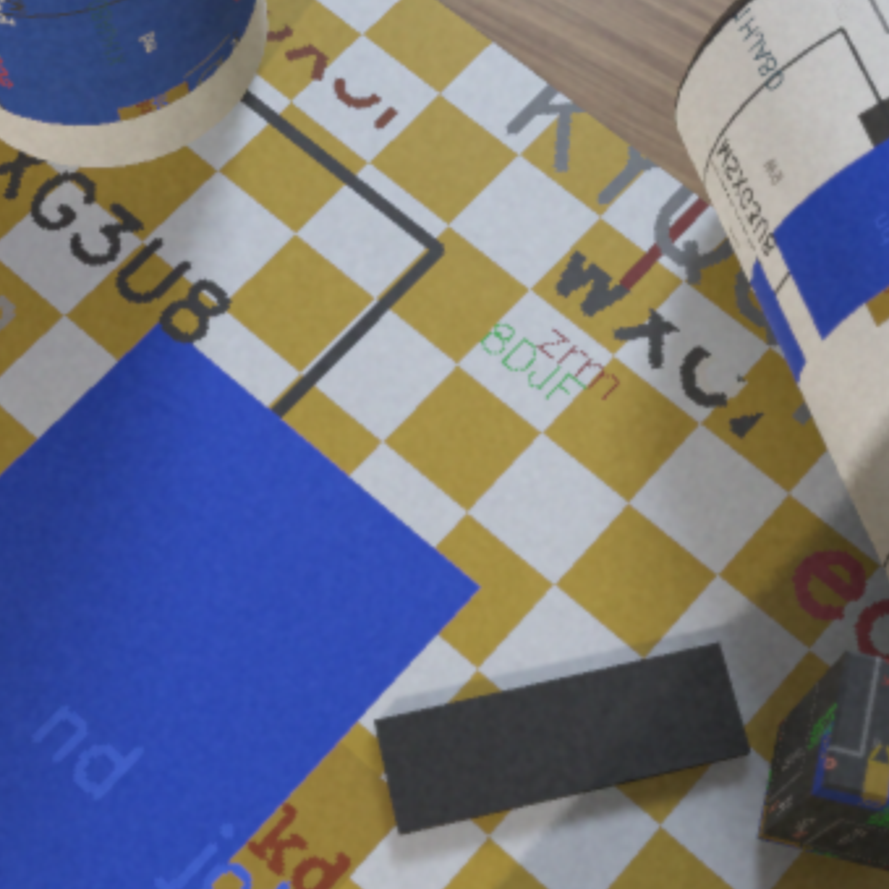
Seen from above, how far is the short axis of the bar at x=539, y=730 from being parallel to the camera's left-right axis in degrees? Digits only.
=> 79
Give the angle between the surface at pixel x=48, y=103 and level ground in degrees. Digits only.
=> 90
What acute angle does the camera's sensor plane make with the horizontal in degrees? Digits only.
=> 22
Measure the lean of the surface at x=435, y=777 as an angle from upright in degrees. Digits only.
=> 90
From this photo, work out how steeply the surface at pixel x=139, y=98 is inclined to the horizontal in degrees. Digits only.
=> 90
